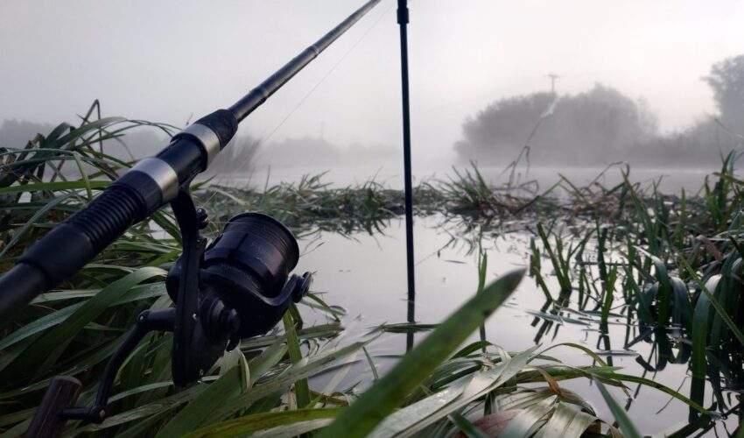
The length of the spinning reel at (202, 305) is about 6.3 inches.
Looking through the camera, the spinning reel at (202, 305) is about 12.6 inches away.
